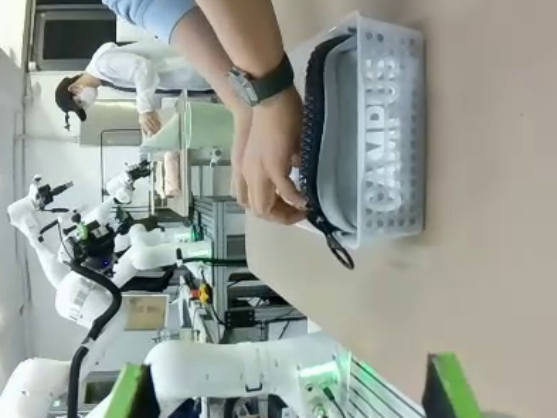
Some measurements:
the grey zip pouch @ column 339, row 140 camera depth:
48 cm
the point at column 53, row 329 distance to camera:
518 cm
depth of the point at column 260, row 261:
107 cm
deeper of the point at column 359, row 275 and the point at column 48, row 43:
the point at column 48, row 43
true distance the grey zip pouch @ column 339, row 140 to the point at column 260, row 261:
63 cm
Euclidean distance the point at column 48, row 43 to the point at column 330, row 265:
608 cm
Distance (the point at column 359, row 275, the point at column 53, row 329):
539 cm
